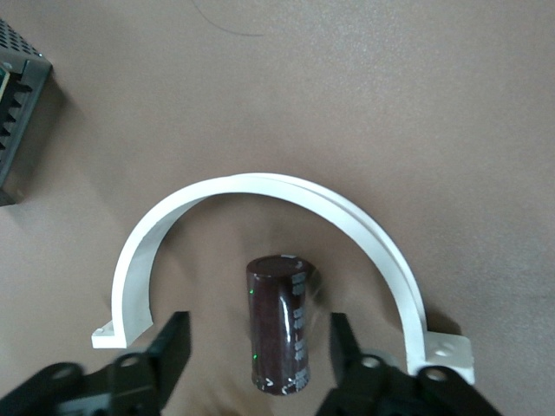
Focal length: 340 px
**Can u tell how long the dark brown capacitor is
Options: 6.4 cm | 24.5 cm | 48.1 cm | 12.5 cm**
6.4 cm

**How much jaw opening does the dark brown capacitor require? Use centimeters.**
2.5 cm

